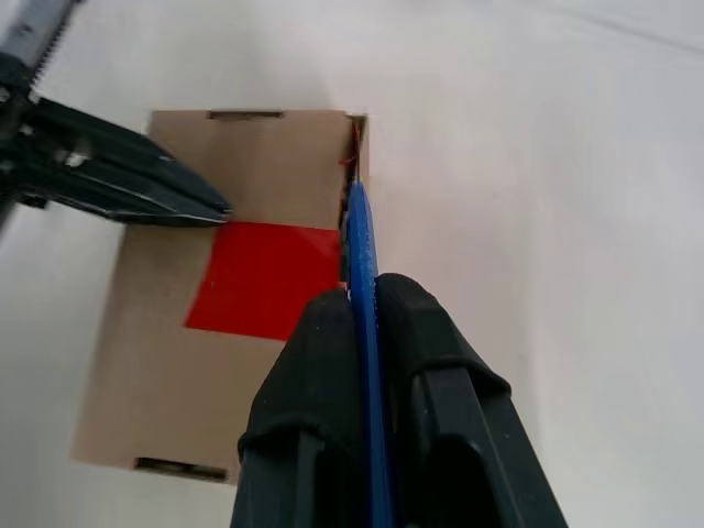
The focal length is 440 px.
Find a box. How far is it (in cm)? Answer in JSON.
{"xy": [187, 352], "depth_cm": 13.6}
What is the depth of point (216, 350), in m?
0.14
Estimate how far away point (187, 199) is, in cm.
14.2
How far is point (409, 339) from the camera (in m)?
0.07
